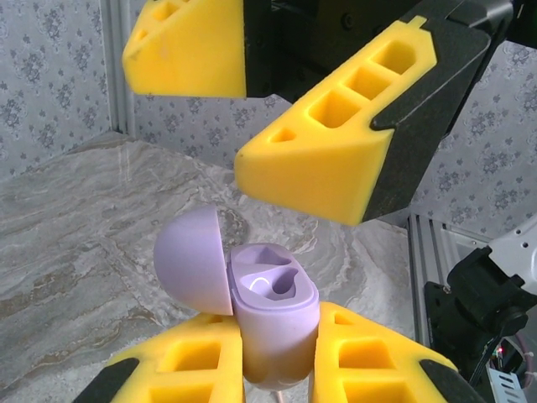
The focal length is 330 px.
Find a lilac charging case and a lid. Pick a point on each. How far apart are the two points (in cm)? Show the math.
Lilac charging case: pixel (258, 285), depth ~ 8.2 cm
Lid: pixel (189, 259), depth ~ 7.0 cm
Offset in the image plane ~ 1.6 cm
Depth offset = 8.2 - 7.0 = 1.2 cm
Total distance = sqrt(offset in the image plane**2 + depth offset**2) = sqrt(1.6**2 + 1.2**2) = 2.0 cm
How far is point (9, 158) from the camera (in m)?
0.58
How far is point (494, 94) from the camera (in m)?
0.58
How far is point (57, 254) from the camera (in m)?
0.46
